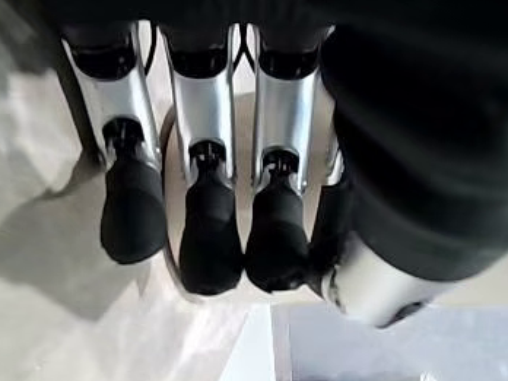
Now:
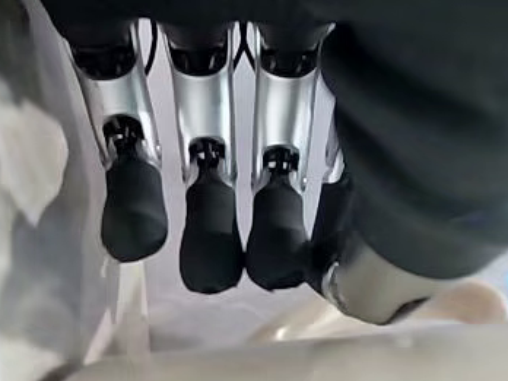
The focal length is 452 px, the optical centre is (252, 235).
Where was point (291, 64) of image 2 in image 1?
on the gripper
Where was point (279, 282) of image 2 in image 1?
on the gripper
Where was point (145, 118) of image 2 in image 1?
on the gripper
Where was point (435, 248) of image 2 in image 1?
on the gripper
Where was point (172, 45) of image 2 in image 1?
on the gripper
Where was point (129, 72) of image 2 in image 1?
on the gripper
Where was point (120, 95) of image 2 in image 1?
on the gripper
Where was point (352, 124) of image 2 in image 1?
on the gripper
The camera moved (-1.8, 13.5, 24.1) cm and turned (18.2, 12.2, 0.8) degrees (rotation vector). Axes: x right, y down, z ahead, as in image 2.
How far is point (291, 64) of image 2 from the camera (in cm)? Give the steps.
Match in image 1: it moves with the camera, so can't triangulate
Depth by eye ≈ 11.8 cm
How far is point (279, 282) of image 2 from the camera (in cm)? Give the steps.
Match in image 1: it moves with the camera, so can't triangulate
Depth by eye ≈ 12.4 cm
